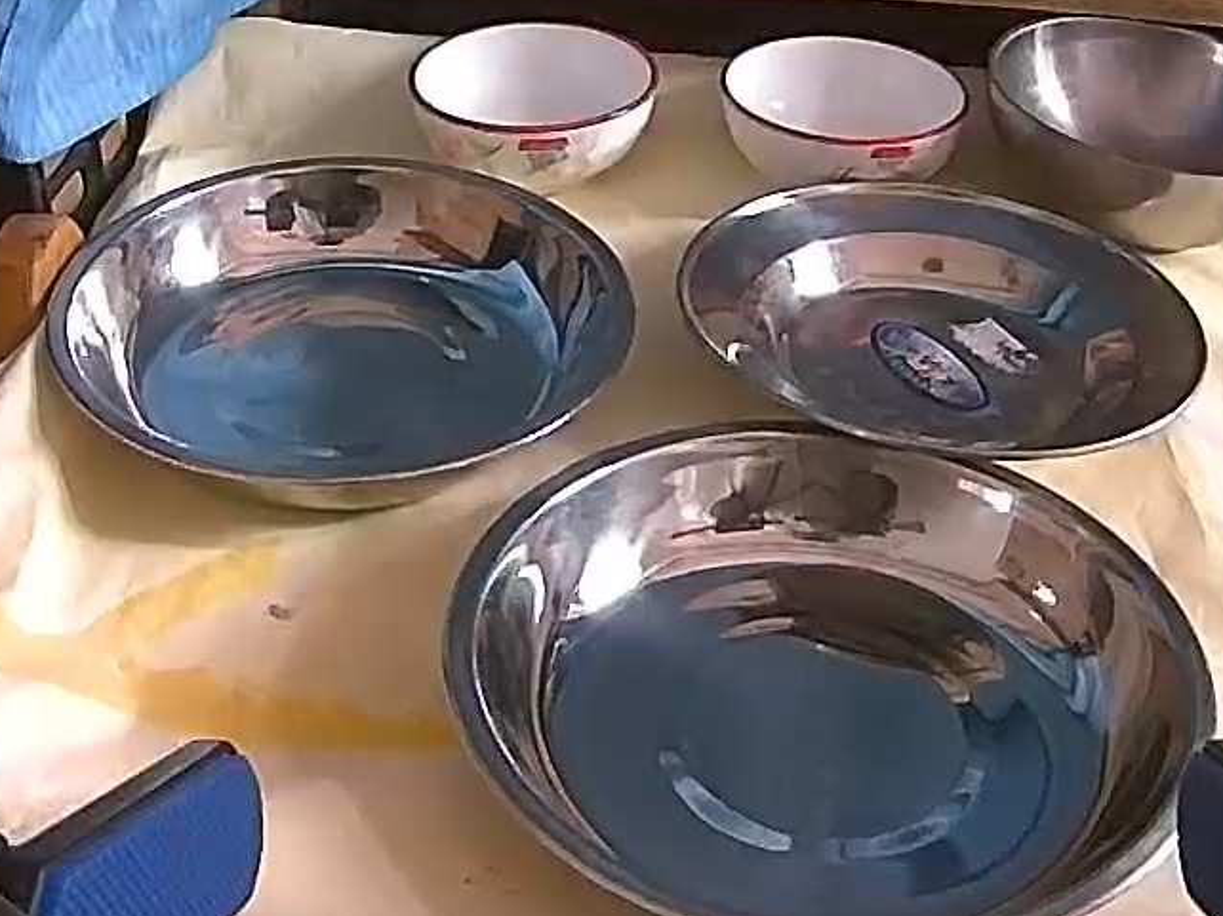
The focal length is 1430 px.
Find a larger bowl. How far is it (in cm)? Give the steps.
Pixel: (338, 332)
Edges: (44, 334), (633, 334)
Apparent size = 633 − 44 = 589 px
True size ≈ 16.8 cm
Depth = focal length × true size / apparent size = 1430 × 16.8 / 589 = 40.8 cm
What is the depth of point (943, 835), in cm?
30.1
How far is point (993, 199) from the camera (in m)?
0.485
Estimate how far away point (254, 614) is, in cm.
33.4
